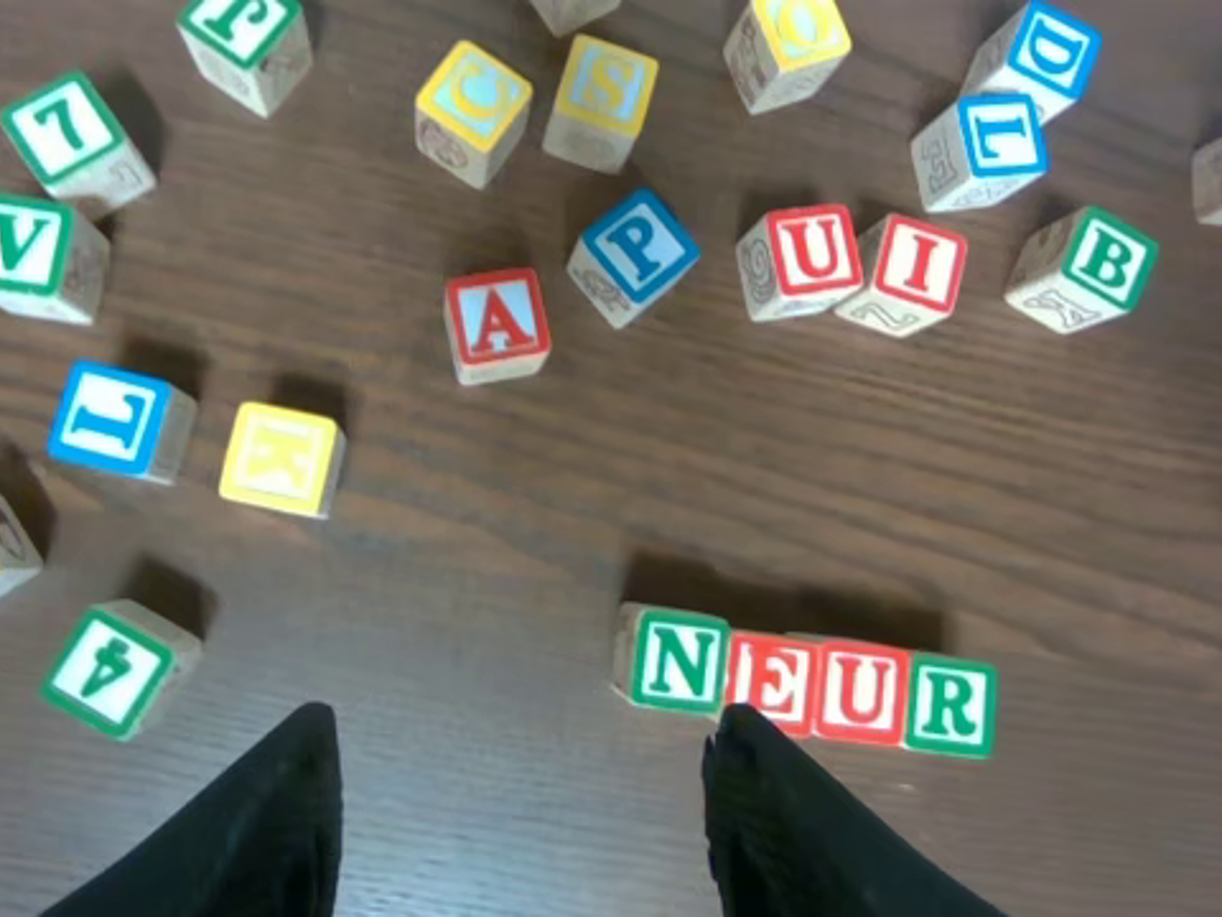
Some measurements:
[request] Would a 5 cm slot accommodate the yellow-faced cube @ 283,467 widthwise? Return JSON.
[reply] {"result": true}
